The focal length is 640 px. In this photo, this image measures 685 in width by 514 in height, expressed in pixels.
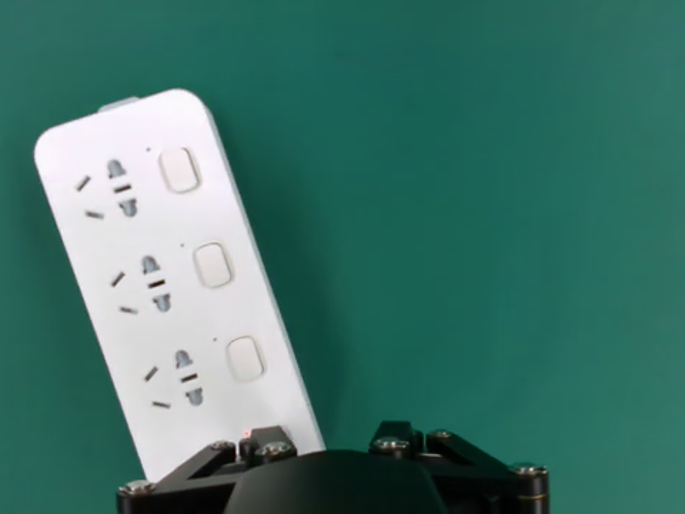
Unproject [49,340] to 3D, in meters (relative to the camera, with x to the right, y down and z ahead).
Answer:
(-0.140, 0.040, 0.307)

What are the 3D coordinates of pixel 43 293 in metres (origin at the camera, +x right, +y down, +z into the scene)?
(-0.142, 0.017, 0.307)

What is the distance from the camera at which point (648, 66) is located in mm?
319

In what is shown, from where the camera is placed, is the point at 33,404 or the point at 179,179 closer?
the point at 179,179

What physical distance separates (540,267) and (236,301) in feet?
0.489

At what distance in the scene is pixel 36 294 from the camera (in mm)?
307

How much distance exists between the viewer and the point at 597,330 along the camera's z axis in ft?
1.048

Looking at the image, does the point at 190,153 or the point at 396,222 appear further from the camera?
the point at 396,222

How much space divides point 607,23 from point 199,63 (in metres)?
0.199

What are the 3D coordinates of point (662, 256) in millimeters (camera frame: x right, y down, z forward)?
(158, 0, 321)

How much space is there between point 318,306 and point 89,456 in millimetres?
131

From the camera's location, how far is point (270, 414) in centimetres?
28.4

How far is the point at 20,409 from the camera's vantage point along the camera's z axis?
0.307 metres

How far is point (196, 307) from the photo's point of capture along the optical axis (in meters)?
0.281

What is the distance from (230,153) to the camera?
31.1 cm

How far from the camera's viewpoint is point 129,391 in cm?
28.1

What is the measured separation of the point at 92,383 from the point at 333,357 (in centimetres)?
11.6

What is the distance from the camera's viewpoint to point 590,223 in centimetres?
31.9

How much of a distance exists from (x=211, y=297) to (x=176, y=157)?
62 millimetres

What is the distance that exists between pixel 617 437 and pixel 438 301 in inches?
4.39
